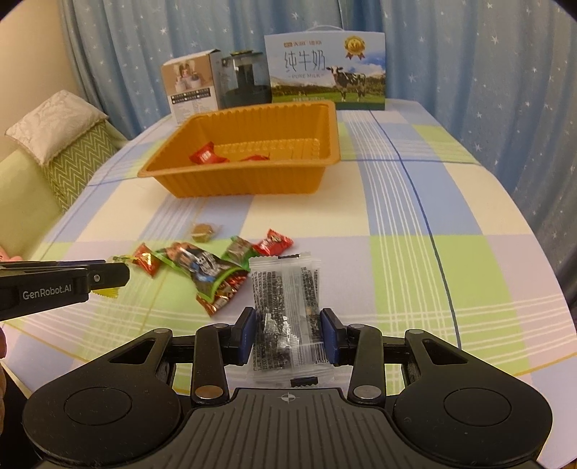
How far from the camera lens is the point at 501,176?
705 mm

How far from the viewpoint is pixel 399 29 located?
0.525 metres

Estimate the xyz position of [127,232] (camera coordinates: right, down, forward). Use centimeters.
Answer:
(-23.3, -2.4, 34.3)

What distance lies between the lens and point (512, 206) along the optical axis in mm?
298

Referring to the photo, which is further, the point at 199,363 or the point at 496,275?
the point at 496,275

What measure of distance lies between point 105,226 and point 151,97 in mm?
1086

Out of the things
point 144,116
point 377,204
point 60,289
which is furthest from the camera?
point 144,116

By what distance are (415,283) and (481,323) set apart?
0.079 metres

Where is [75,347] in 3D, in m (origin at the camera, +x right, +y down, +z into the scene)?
(-0.236, 0.109, 0.217)

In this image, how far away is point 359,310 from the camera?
228mm

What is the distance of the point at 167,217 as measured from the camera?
356mm

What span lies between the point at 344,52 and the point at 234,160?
373 millimetres

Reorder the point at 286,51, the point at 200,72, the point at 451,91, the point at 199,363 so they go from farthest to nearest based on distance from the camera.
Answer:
the point at 451,91 > the point at 200,72 > the point at 286,51 > the point at 199,363

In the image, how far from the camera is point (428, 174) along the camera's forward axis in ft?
1.201

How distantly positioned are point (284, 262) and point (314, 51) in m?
0.571

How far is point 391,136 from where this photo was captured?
460 millimetres

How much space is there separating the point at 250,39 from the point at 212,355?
996 mm

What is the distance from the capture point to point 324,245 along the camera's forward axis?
11.32 inches

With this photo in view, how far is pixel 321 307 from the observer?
0.773 ft

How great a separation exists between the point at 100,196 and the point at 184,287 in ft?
1.143

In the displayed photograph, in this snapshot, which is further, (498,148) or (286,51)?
(498,148)

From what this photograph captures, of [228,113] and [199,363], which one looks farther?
[228,113]

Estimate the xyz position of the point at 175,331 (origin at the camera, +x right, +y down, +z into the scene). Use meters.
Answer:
(-0.106, 0.077, 0.230)
